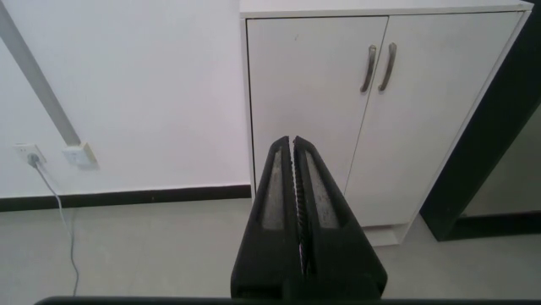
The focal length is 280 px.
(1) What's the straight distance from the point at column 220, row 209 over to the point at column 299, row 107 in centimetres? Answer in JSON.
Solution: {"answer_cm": 60.8}
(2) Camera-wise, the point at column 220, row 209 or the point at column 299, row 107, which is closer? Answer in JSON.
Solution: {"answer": "point at column 299, row 107"}
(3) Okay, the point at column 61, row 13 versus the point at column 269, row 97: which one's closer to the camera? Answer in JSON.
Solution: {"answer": "point at column 269, row 97"}
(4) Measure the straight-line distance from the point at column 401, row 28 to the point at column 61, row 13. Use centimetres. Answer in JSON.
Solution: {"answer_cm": 71.5}
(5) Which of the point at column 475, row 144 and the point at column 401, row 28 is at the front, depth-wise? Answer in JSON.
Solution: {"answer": "point at column 401, row 28"}
